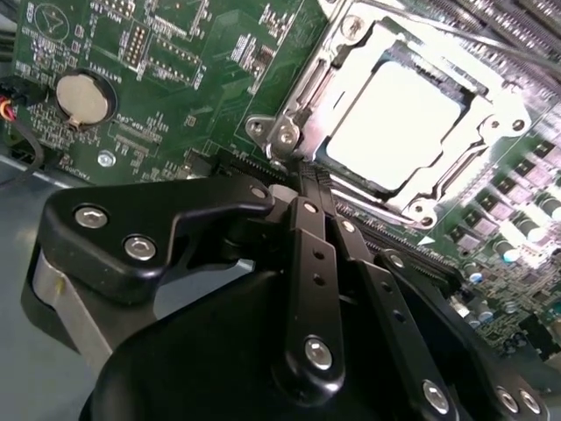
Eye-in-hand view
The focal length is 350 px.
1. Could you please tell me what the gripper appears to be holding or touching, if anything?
Possibly a black slot; contact is unclear.
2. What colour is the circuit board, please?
The circuit board is green.
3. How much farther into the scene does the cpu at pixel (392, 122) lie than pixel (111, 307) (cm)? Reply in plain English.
The cpu at pixel (392, 122) sits 6.8cm further back.
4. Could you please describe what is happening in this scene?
A black robotic hand with jointed fingers is reaching over a computer circuit board. The board has a processor socket in a metal frame, a round coin battery and many small electronic components. A plain grey surface is visible at the lower left.
